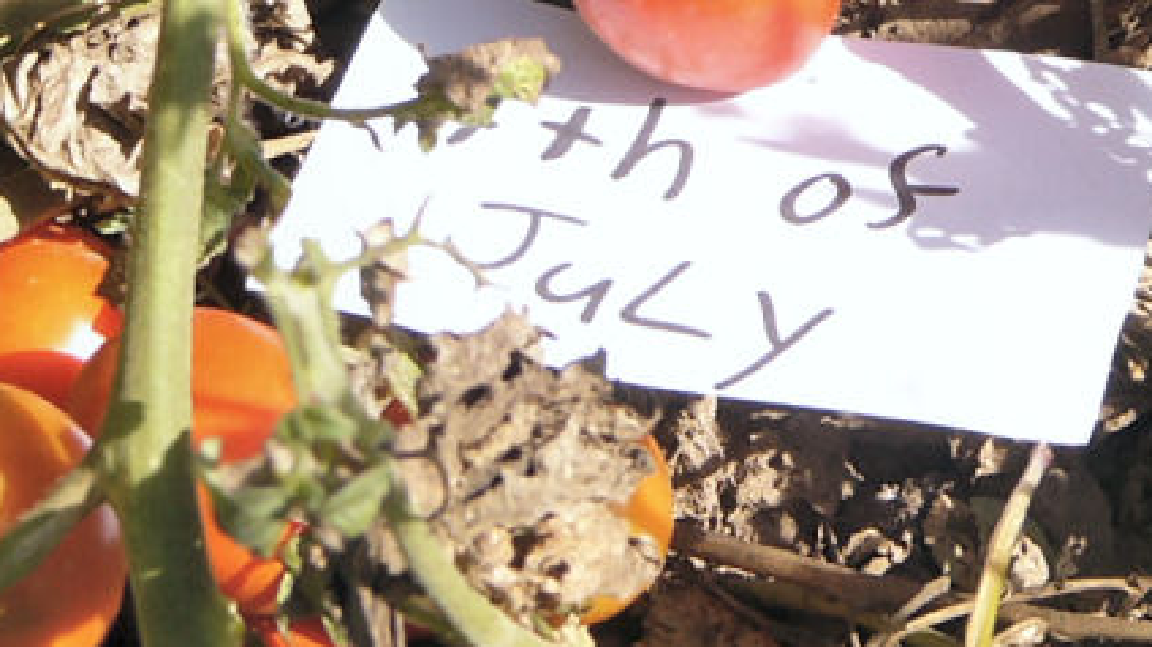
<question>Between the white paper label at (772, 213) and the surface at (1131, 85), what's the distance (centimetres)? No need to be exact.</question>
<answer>7 centimetres</answer>
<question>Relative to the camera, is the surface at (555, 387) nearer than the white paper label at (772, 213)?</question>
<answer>Yes</answer>
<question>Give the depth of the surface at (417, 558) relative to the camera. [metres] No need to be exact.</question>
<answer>0.40 metres</answer>
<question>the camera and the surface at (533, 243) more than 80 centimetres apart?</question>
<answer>No</answer>
